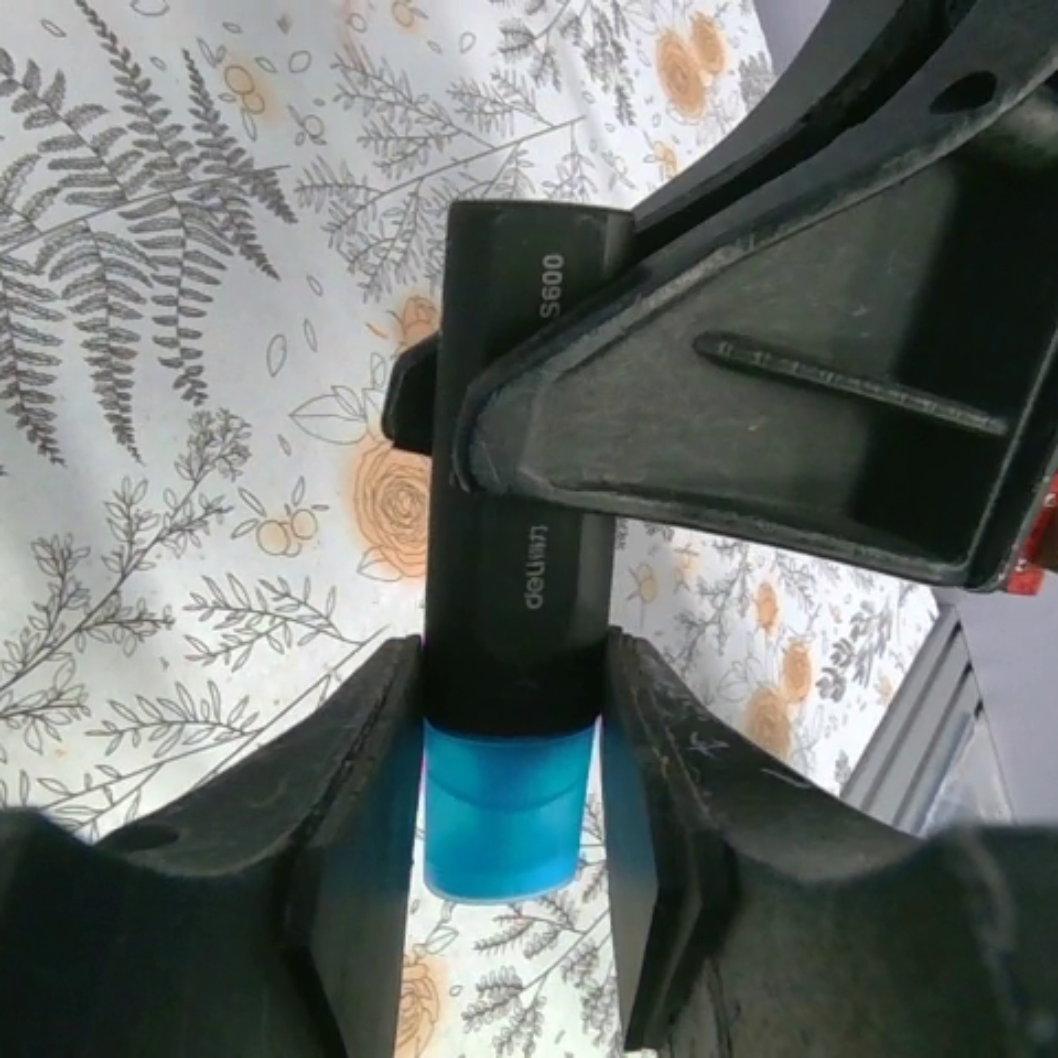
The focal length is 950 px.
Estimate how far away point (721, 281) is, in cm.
11.9
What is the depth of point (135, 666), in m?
0.21
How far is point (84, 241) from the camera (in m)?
0.22
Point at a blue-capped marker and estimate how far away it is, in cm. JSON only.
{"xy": [521, 552], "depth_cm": 12.8}
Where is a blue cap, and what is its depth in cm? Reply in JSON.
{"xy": [508, 783], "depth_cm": 13.8}
